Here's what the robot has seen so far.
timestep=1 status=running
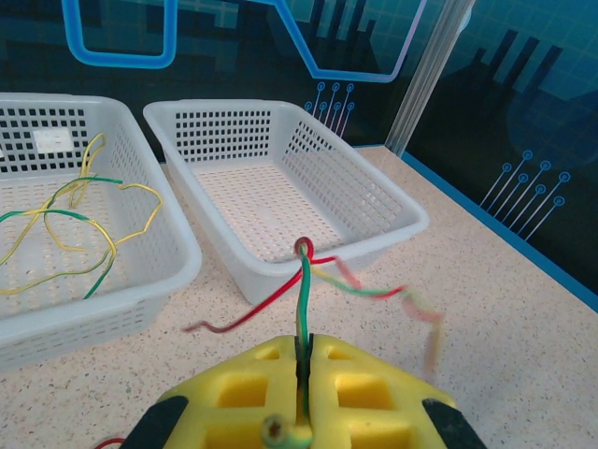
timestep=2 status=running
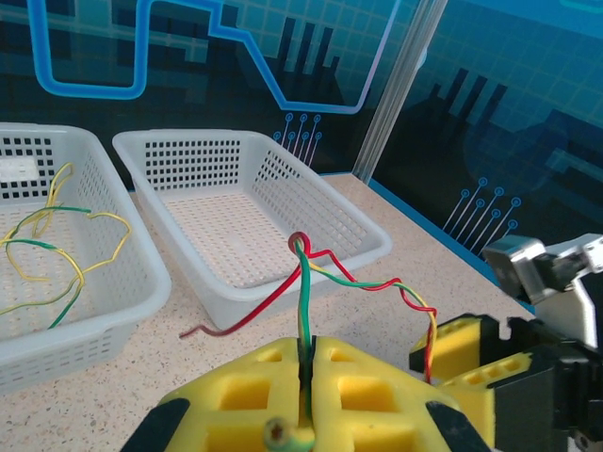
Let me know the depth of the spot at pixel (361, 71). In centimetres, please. 76.1 centimetres, roughly.
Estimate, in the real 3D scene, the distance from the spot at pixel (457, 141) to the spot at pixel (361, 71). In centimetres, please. Around 24.4 centimetres.
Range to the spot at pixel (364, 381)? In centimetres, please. About 7.1 centimetres from the camera.
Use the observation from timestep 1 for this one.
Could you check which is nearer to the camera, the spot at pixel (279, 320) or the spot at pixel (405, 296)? The spot at pixel (279, 320), I think.
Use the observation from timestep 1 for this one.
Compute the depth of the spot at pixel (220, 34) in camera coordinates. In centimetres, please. Maybe 52.9 centimetres.
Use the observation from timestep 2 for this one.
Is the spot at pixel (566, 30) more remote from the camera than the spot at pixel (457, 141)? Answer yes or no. no
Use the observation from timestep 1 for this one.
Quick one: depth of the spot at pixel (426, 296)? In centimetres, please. Depth: 49.6 centimetres.
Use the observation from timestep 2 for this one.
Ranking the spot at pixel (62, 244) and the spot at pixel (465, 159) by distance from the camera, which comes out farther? I think the spot at pixel (465, 159).
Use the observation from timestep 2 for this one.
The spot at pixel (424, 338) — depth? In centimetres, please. Approximately 29.7 centimetres.
